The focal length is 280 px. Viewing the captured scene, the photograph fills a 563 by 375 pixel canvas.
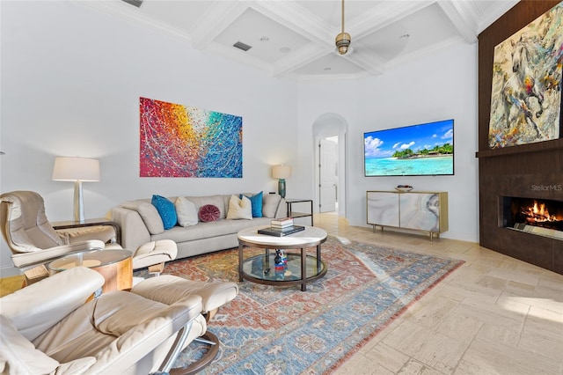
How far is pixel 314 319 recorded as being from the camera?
1966 millimetres

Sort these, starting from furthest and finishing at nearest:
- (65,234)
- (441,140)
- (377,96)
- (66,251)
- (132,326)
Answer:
(377,96) > (441,140) > (65,234) > (66,251) > (132,326)

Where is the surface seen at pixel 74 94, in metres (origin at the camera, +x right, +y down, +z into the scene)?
(-2.50, -1.12, 3.35)

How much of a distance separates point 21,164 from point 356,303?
3716 mm

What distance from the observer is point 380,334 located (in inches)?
69.6

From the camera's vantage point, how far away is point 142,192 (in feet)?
12.8

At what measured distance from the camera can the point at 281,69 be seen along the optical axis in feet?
17.3

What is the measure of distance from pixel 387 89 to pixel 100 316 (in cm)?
548

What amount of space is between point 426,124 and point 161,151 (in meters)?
4.20

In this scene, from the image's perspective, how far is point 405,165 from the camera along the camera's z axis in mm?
4914

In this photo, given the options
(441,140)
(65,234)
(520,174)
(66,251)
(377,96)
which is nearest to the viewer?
(66,251)

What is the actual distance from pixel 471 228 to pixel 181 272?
4.22 metres

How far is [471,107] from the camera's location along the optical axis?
4242mm

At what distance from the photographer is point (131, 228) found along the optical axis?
9.82 ft

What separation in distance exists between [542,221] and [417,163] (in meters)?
1.85

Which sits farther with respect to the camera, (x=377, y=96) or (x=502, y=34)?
(x=377, y=96)

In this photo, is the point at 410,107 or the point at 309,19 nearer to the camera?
the point at 309,19

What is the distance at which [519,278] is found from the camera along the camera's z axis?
2.71 meters

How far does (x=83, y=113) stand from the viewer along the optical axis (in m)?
3.41

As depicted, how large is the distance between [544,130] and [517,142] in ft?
1.25

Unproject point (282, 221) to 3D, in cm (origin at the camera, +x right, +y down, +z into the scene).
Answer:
(1, 35, 285)

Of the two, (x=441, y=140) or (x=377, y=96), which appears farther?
(x=377, y=96)

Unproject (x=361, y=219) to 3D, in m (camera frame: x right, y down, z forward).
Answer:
(1.63, 0.66, 5.68)
